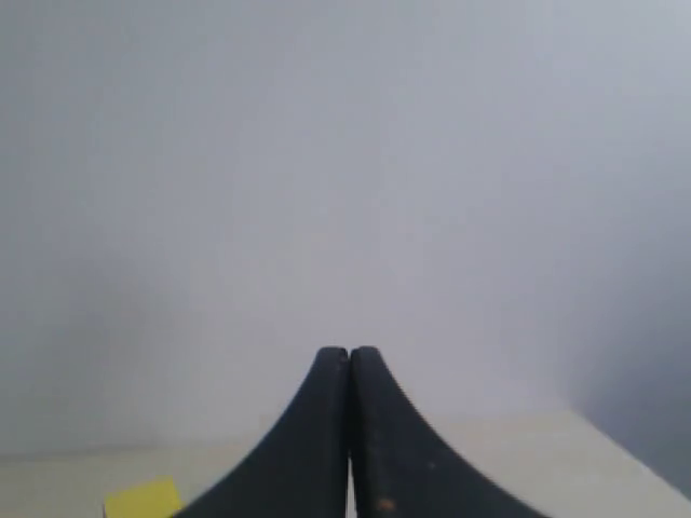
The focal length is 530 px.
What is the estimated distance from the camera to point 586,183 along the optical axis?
670 millimetres

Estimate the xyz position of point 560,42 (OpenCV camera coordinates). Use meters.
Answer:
(0.254, -0.228, 0.630)

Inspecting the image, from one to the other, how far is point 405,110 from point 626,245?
340mm

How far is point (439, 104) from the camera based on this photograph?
627 mm

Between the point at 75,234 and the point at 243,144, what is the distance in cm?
21.7

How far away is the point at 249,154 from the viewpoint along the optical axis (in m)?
0.613

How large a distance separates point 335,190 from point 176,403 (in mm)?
326

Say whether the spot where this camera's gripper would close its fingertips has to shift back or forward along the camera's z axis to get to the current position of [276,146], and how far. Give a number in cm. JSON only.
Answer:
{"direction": "forward", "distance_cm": 49.4}

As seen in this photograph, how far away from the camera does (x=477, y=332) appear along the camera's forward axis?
2.266 feet

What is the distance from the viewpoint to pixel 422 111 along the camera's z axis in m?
0.626

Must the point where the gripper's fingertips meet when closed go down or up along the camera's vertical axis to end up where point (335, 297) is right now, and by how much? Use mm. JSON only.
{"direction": "down", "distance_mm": 41}

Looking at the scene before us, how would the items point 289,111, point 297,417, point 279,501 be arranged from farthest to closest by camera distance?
1. point 289,111
2. point 297,417
3. point 279,501

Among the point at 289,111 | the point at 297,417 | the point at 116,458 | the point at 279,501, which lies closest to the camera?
the point at 279,501

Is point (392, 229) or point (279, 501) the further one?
point (392, 229)

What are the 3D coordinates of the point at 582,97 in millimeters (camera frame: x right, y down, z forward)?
(287, -168, 646)

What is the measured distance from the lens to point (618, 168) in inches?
26.41

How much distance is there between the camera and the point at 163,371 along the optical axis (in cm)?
65.1

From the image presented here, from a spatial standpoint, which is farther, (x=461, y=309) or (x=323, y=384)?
(x=461, y=309)

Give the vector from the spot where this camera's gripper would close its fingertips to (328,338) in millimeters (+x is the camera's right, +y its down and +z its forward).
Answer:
(-21, 94, 549)

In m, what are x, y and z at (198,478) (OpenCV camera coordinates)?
(-0.166, 0.275, 0.610)

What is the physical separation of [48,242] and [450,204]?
471 millimetres

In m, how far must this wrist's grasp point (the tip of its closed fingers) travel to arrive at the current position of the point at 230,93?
0.527

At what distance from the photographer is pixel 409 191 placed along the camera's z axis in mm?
645

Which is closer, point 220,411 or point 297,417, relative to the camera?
point 297,417

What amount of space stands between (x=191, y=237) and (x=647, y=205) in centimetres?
57.0

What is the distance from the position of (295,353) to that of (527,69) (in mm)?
443

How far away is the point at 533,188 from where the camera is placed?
2.176 ft
